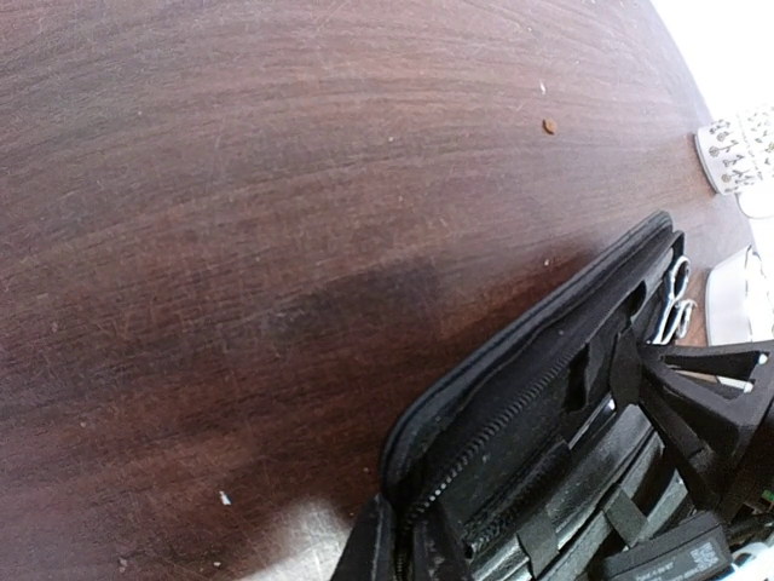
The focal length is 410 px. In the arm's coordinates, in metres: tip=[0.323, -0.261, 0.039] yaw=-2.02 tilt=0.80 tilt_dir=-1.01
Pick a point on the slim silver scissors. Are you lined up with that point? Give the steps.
Slim silver scissors: pixel (675, 315)
Where the gripper would land if lowered vertically: (354, 488)
Gap right in the image ≈ 0.184 m
Gap up in the image ≈ 0.070 m
Image right, in the arm's axes = (cos(yaw), sin(yaw)) = (cos(-2.02), sin(-2.02)) = (-0.434, -0.901)
Image up, in the arm's axes = (-sin(yaw), cos(yaw)) = (0.901, -0.434)
Move = gap right × image right + gap up × image up = 0.184 × (-0.434, -0.901) + 0.070 × (0.901, -0.434) = (-0.017, -0.196) m
New position = tip + move = (0.323, -0.261) + (-0.017, -0.196) = (0.306, -0.457) m
Distance to move = √((-0.017)² + (-0.196)²) = 0.197 m
Lined up (within 0.02 m)? 0.197 ≥ 0.02, so no
